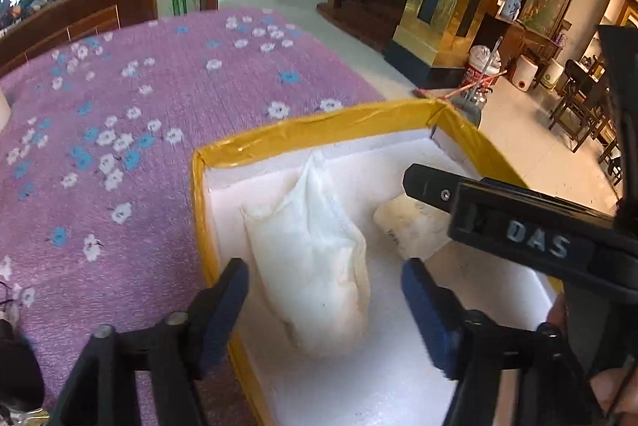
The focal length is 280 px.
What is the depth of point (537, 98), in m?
2.579
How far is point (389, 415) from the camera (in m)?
0.118
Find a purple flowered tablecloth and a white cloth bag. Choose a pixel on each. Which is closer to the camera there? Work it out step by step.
Purple flowered tablecloth: pixel (156, 138), depth: about 22.2 cm
White cloth bag: pixel (317, 258), depth: about 14.7 cm
Comparison: 14.7 < 22.2
Answer: white cloth bag
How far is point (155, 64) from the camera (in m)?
0.304
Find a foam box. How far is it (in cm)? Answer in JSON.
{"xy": [308, 129], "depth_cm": 20.1}
